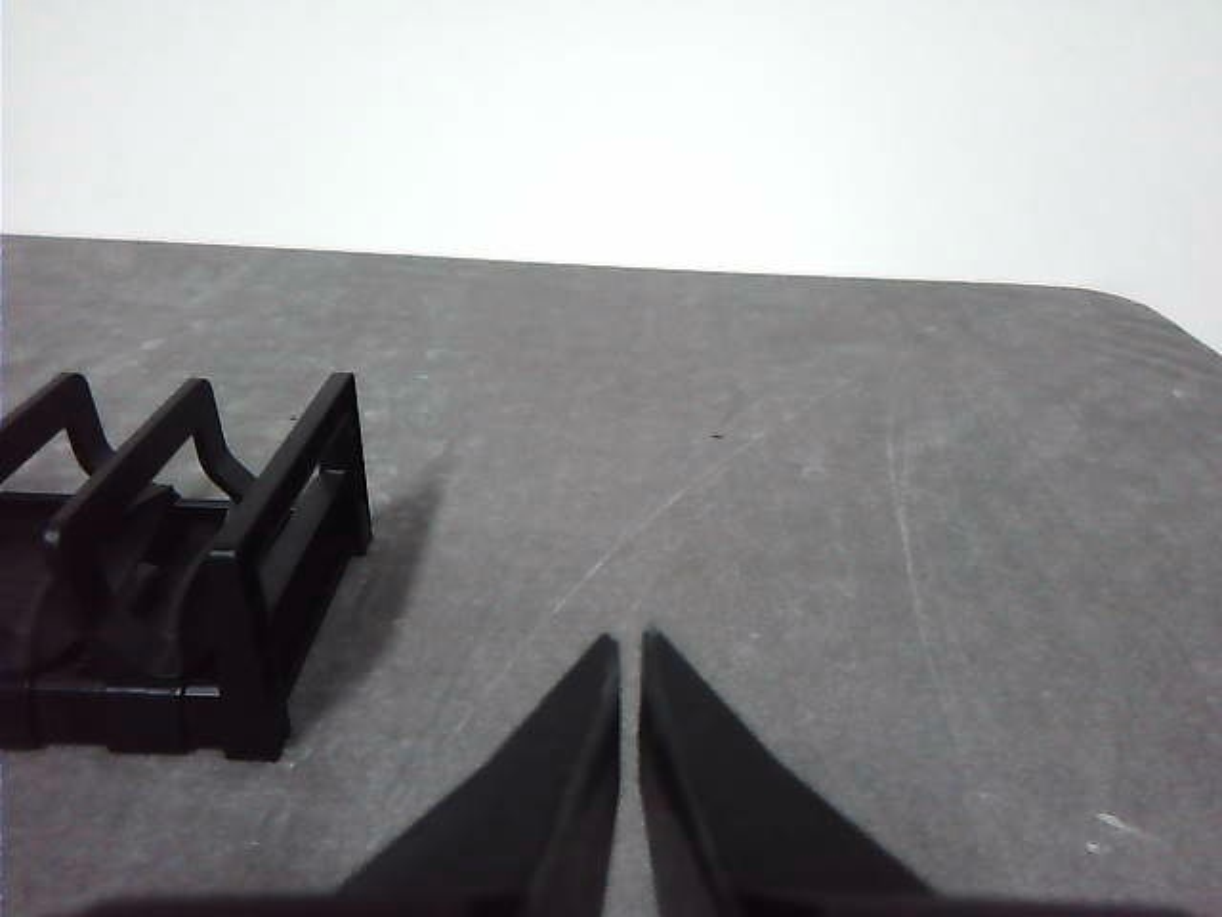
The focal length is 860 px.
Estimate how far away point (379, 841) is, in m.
0.245
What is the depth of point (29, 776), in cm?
25.6
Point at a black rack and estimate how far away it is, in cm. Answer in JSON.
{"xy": [142, 577], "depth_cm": 32.0}
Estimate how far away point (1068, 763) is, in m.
0.285
